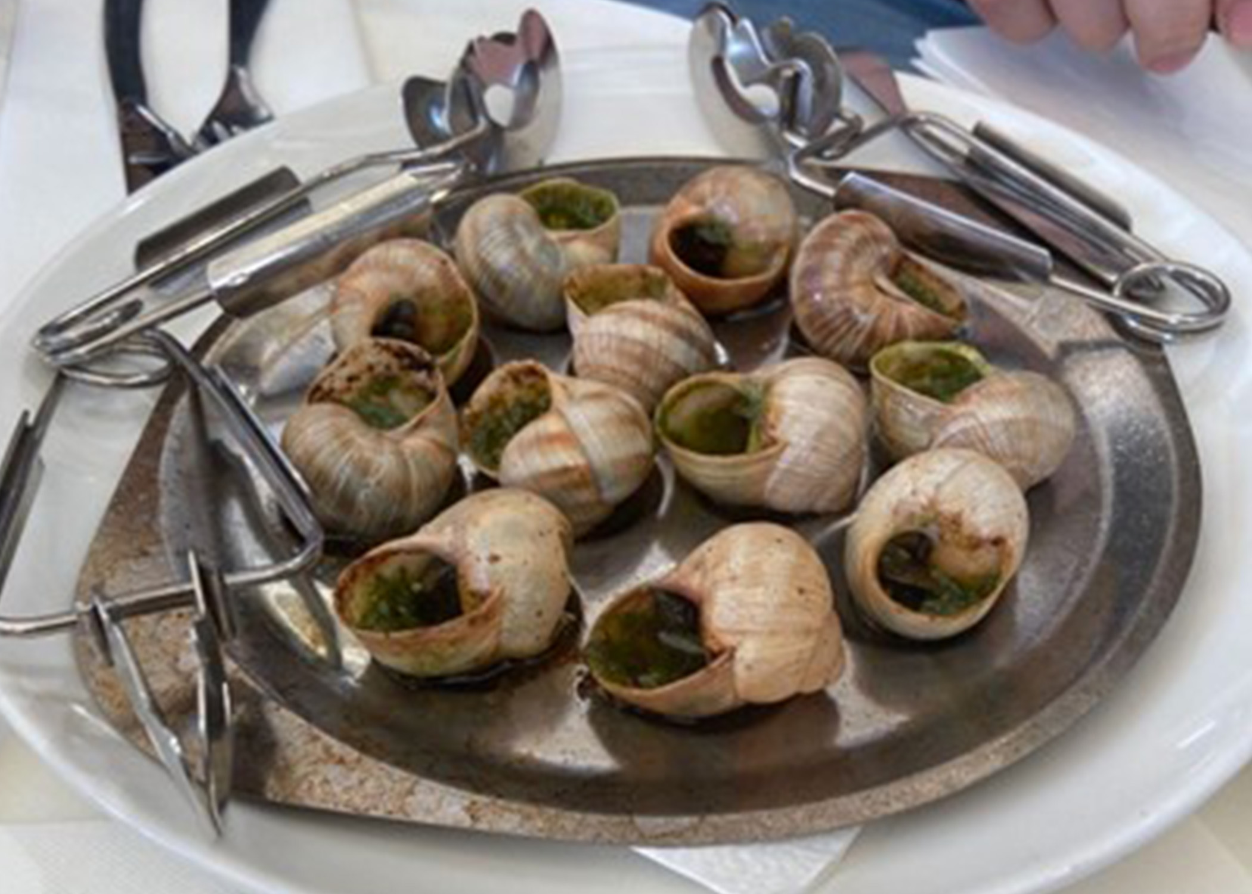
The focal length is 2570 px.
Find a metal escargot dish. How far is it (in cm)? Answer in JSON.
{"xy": [662, 550], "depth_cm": 46.7}
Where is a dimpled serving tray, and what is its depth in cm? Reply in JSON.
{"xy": [551, 700], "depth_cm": 43.4}
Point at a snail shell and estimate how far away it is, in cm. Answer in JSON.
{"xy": [724, 629], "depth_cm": 42.0}
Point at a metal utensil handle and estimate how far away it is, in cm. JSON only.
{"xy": [222, 237], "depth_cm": 53.3}
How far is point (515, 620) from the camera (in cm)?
43.1
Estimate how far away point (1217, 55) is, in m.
0.619
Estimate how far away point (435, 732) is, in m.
0.428
